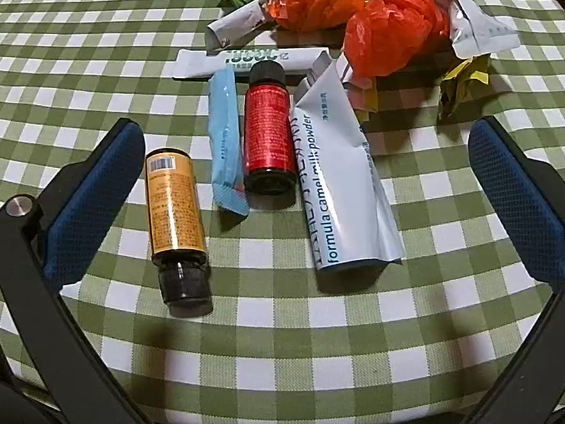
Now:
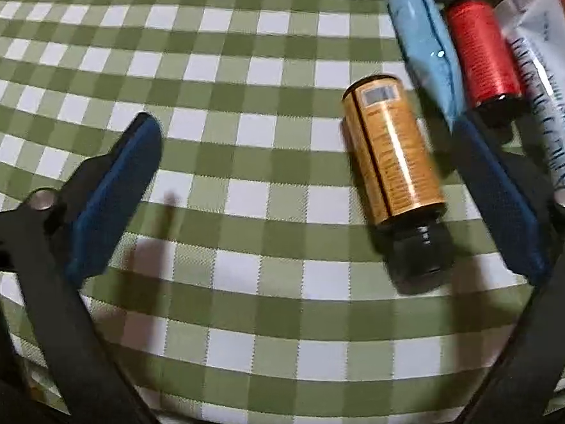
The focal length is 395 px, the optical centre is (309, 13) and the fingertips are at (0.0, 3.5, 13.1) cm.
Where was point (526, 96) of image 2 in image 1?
[293, 169]
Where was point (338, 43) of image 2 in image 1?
[163, 120]
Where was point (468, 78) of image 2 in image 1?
[248, 152]
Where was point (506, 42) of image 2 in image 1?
[287, 120]
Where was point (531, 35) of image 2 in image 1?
[308, 114]
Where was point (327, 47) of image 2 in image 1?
[154, 123]
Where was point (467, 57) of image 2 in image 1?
[250, 134]
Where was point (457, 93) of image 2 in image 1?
[229, 165]
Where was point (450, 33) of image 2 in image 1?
[244, 112]
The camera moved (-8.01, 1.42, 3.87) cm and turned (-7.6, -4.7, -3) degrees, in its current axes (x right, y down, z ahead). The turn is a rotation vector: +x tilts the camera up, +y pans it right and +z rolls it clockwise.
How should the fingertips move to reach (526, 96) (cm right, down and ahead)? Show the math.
Same point in image 1: (293, 169)
Lens distortion: too large to triangulate
Depth by eye ≈ 14.2 cm
Right of the camera ≈ 8.9 cm
Down from the camera ≈ 3.4 cm
Offset = (right, down, depth) - fingertips = (8.9, 3.4, 14.2) - (0.0, 3.5, 13.1) = (8.9, -0.1, 1.1) cm
Between the fingers? no
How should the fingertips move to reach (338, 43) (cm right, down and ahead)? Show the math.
Same point in image 1: (163, 120)
Lens distortion: too large to triangulate
Depth by eye ≈ 17.5 cm
Right of the camera = (x - centre x) · depth / focal length = (338 - 309) · 17.5 / 395 = 1.3 cm
Down from the camera = (y - centre y) · depth / focal length = (43 - 13) · 17.5 / 395 = 1.3 cm
Offset = (right, down, depth) - fingertips = (1.3, 1.3, 17.5) - (0.0, 3.5, 13.1) = (1.3, -2.2, 4.4) cm
Between the fingers? no
